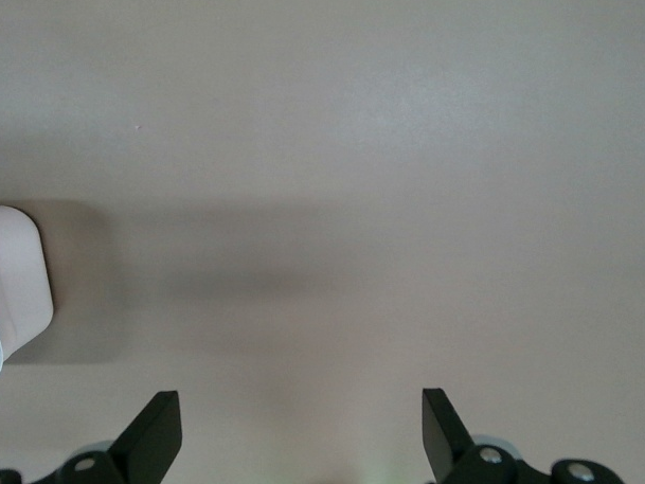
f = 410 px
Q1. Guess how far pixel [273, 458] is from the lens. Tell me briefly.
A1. Measured from the camera, pixel [273, 458] is 655 mm away.

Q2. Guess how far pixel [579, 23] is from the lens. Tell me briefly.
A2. Measured from the camera, pixel [579, 23] is 494 mm away.

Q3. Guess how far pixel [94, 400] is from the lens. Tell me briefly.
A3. Measured from the camera, pixel [94, 400] is 654 mm away.

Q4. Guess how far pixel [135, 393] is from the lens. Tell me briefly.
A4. Measured from the camera, pixel [135, 393] is 645 mm away.

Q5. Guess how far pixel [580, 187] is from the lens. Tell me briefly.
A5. Measured from the camera, pixel [580, 187] is 534 mm away.

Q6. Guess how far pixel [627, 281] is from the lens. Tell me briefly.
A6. Measured from the camera, pixel [627, 281] is 556 mm away.

